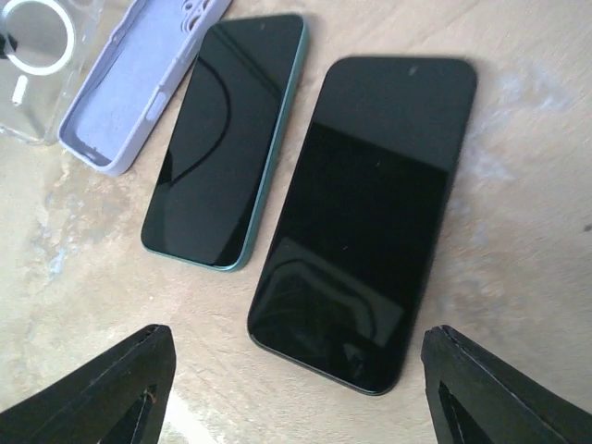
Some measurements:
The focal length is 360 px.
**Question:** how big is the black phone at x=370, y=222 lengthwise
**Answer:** 14.6cm.

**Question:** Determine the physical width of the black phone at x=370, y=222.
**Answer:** 7.0cm.

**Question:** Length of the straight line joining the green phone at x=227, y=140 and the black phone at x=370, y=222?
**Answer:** 9.2cm.

